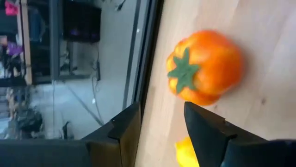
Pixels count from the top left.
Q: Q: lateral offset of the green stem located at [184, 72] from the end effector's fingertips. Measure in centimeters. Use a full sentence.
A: To line the gripper up with the green stem located at [184, 72], it needs to move 2.5 centimeters right.
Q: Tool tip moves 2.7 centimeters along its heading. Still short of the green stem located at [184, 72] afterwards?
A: yes
